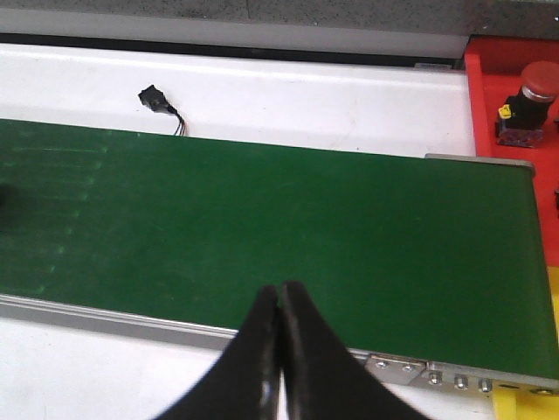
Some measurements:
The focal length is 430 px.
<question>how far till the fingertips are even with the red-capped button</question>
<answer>Approximately 26.3 cm</answer>
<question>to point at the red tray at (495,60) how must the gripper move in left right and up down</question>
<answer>Right: 22.1 cm, up: 5.0 cm</answer>
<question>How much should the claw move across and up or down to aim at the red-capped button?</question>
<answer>Right: 21.3 cm, up: 4.3 cm</answer>
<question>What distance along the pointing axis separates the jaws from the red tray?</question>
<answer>Approximately 35.9 cm</answer>
